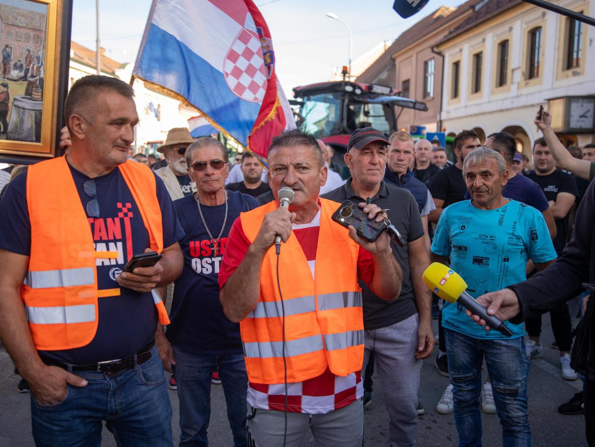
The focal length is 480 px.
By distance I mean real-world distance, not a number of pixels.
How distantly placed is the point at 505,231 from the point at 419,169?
473 cm

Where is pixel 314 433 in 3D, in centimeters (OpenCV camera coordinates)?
(8, 97, 223)

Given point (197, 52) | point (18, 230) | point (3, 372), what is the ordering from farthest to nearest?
point (3, 372)
point (197, 52)
point (18, 230)

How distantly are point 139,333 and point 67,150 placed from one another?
955 millimetres

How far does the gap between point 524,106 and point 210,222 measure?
61.7 feet

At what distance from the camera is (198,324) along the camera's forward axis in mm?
2993

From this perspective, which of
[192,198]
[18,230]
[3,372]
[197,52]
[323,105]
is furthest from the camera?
[323,105]

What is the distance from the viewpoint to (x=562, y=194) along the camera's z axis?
17.3 feet

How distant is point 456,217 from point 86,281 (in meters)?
2.39

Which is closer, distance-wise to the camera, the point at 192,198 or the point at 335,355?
the point at 335,355

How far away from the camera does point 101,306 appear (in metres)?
2.06

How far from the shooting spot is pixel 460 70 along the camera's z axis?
23.6 metres

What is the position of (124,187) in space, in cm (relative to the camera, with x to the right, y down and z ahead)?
(-80, -17, 223)

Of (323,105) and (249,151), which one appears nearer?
(249,151)

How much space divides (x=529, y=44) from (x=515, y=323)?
19.8 metres

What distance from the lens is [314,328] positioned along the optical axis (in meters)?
2.12

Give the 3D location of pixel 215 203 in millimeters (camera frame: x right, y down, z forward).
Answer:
(-562, -137, 3301)

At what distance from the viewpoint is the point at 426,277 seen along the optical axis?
2.06 meters

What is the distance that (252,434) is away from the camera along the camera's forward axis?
219cm

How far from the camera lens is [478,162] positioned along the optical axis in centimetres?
322

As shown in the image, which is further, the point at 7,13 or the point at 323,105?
the point at 323,105

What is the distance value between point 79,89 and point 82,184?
0.41 m

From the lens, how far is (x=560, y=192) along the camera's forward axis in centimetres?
533
